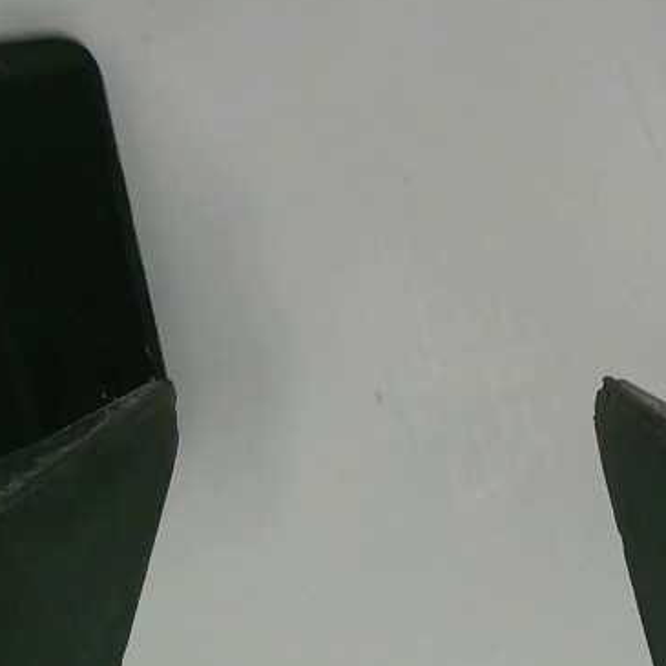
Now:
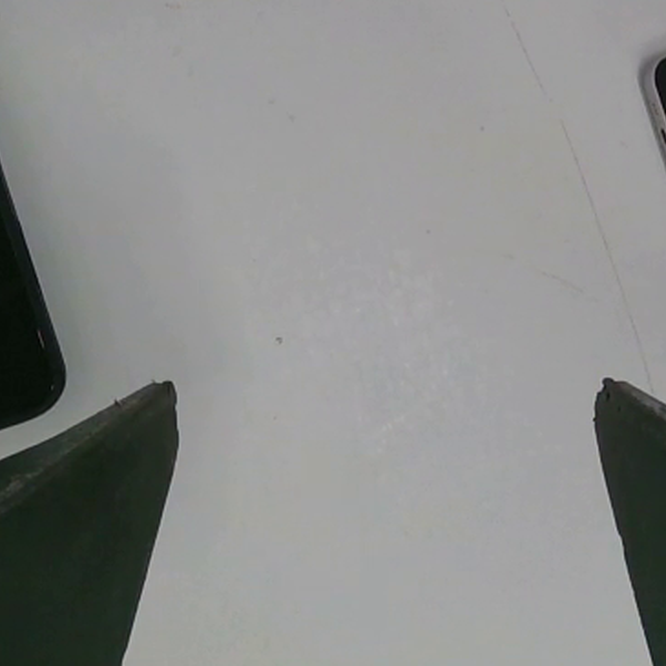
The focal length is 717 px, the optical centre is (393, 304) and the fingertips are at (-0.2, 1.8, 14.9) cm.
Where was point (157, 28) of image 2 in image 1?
[281, 90]
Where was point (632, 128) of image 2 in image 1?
out of view
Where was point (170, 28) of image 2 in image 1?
[293, 91]
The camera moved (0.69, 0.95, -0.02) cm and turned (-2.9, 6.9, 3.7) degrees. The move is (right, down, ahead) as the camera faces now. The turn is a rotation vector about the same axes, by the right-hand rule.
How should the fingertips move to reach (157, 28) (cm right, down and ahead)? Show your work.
In image 1: (281, 90)
Lens distortion: small
Corrected for the turn = (281, 90) rotated by (2.9, -6.9, -3.7) degrees = (172, 54)
Parallax in y = 54 - 28 = 26 px
Pixels from centre = 54 - 304 = -250 px
Depth = (focal length × move down - pixels from centre × move ahead) / parallax = (717 × 0.95 - (-250) × (-0.02)) / 26 = (681.15 - 5) / 26 = 676.15 / 26 = 26.0 cm
Right of the camera = (x - centre x) × depth / focal length = (157 - 393) × 26.0 / 717 = -8.6 cm
Down from the camera = (y - centre y) × depth / focal length = (28 - 304) × 26.0 / 717 = -10.0 cm
From the fingertips = (right, down, depth) - fingertips = (-8.6, -10.0, 26.0) - (-0.2, 1.8, 14.9) = (-8.4, -11.8, 11.1) cm
Between the fingers? no
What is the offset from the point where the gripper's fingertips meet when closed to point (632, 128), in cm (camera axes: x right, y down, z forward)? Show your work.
In image 1: out of view, so can't triangulate
Depth ≈ 33.2 cm
Right of the camera = (x - centre x) × depth / focal length = (632 - 393) × 33.2 / 717 = 11.1 cm
Down from the camera = (y - centre y) × depth / focal length = (128 - 304) × 33.2 / 717 = -8.1 cm
From the fingertips = (right, down, depth) - fingertips = (11.1, -8.1, 33.2) - (-0.2, 1.8, 14.9) = (11.3, -9.9, 18.3) cm
Between the fingers? no
